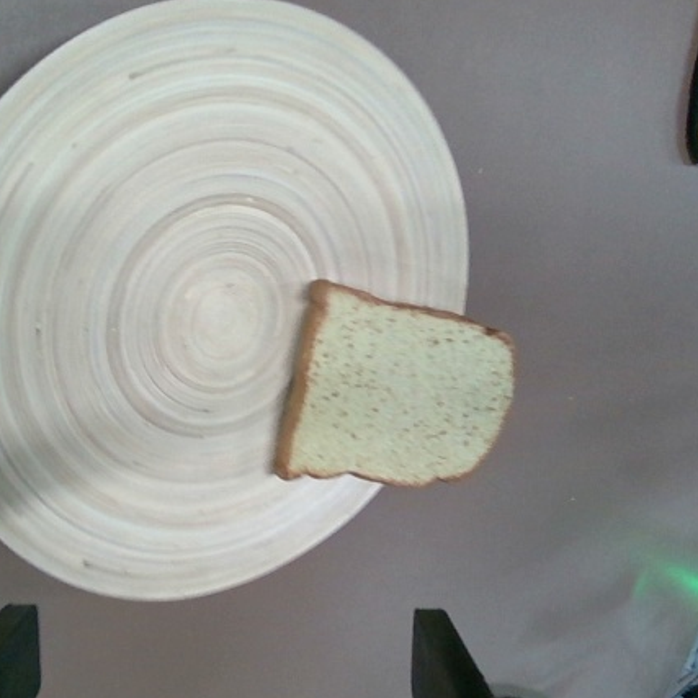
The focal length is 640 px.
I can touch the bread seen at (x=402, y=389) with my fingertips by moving 8.9 cm right, 3.9 cm up and 21.3 cm forward.
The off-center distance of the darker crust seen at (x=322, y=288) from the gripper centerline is 4.0 cm right.
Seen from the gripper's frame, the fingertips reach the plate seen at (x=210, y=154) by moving 1.7 cm left, 15.7 cm up and 14.8 cm forward.
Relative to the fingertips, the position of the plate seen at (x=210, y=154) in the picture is higher.
